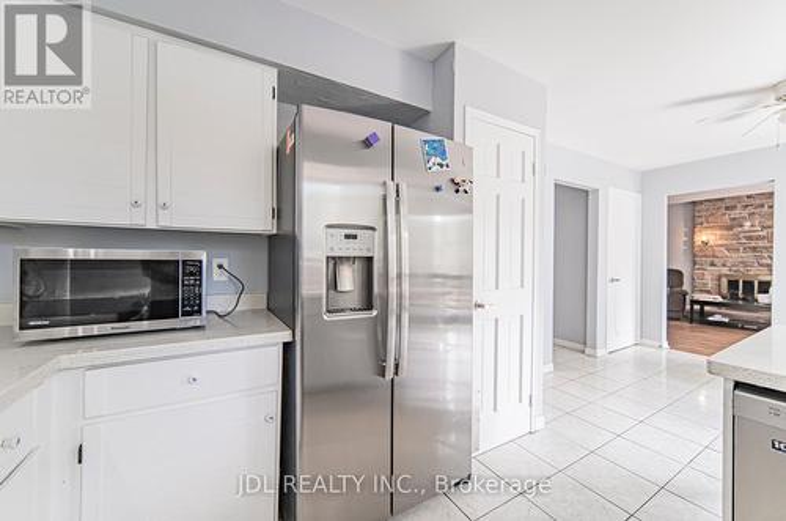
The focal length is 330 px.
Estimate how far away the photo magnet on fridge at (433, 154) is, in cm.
164.0
